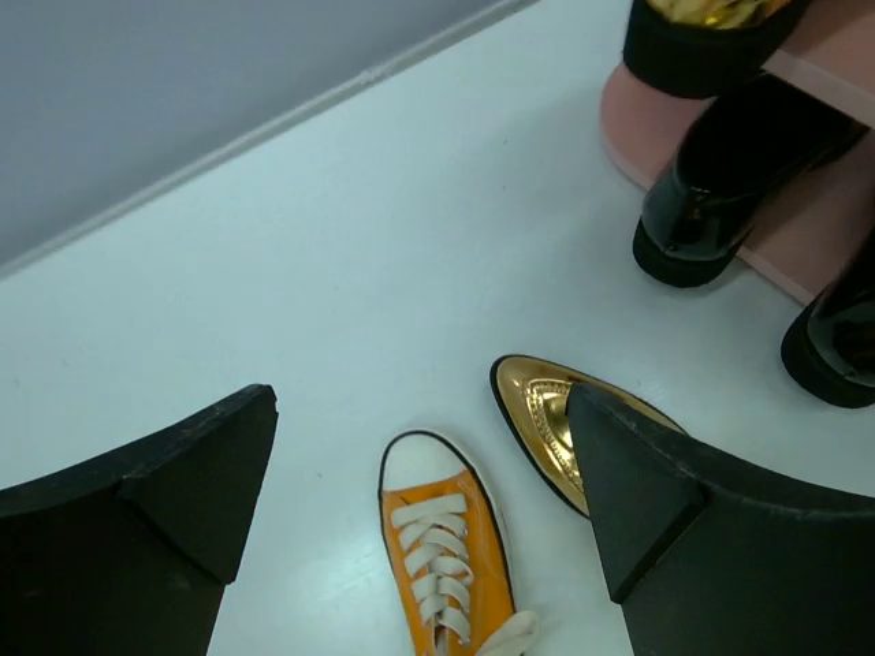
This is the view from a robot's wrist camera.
Suppose the image is rotated so its left edge becomes the top edge. Would the glossy black shoe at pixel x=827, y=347 be above or below the shiny gold loafer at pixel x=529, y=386?
(1) above
(2) below
Answer: 2
Which side of the glossy black shoe is its near side to the gripper, right or left, as the camera sees it?
(1) right
(2) left
Answer: 2
Which of the gripper's sides, right or left, faces the shiny gold loafer from the wrist camera's view?
(1) right
(2) left
Answer: 1
If a banner gradually covered the image from the top down, which of the glossy black shoe or the orange sneaker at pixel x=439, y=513 would be hidden first?
(1) the glossy black shoe
(2) the orange sneaker
Answer: 1
Zoomed in at the top of this image and scrolling down, which of the orange sneaker or the shiny gold loafer comes into view first?
(1) the shiny gold loafer
(2) the orange sneaker
Answer: 1
